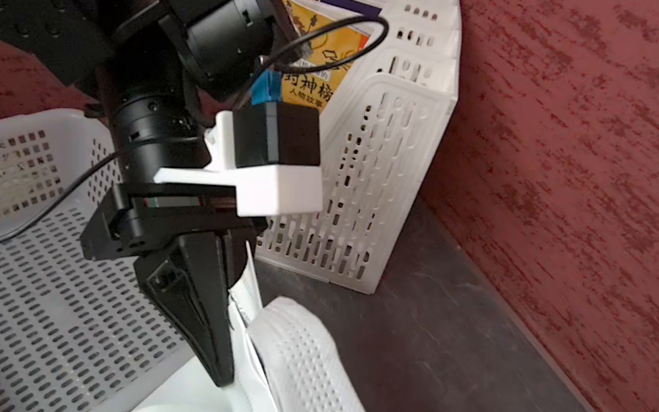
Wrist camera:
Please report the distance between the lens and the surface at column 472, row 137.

0.685 m

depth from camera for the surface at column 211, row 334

0.246 m

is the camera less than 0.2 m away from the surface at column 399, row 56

no

